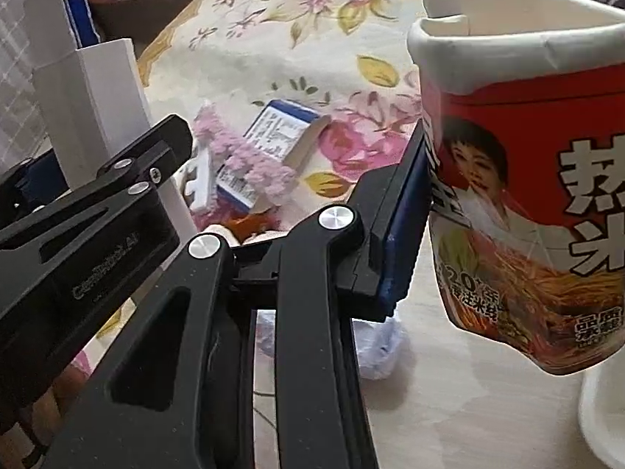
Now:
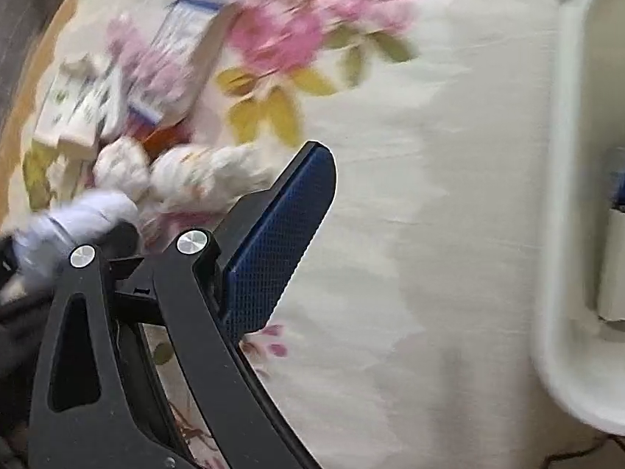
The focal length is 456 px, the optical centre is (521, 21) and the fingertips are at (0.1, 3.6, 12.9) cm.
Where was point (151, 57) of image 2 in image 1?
[245, 150]
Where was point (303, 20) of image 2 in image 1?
[391, 142]
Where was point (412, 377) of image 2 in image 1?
[475, 431]
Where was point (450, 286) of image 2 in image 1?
[515, 362]
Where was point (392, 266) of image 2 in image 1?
[466, 346]
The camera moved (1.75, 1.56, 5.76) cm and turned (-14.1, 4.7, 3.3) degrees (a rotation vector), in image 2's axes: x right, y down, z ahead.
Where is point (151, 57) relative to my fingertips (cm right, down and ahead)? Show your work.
In image 1: (245, 150)
Lens distortion: too large to triangulate
Estimated depth ≈ 21.8 cm
Right of the camera ≈ -23.6 cm
Down from the camera ≈ 2.3 cm
Offset = (right, down, depth) − fingertips = (-23.6, 2.3, 21.8) − (0.1, 3.6, 12.9) = (-23.7, -1.3, 8.9) cm
Is that point where the fingertips would close? no
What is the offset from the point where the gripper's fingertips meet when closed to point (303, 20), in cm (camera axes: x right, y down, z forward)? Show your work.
In image 1: (391, 142)
Lens distortion: too large to triangulate
Estimated depth ≈ 24.9 cm
Right of the camera ≈ -13.0 cm
Down from the camera ≈ 0.0 cm
Offset = (right, down, depth) − fingertips = (-13.0, 0.0, 24.9) − (0.1, 3.6, 12.9) = (-13.1, -3.6, 12.0) cm
Is that point where the fingertips would close? no
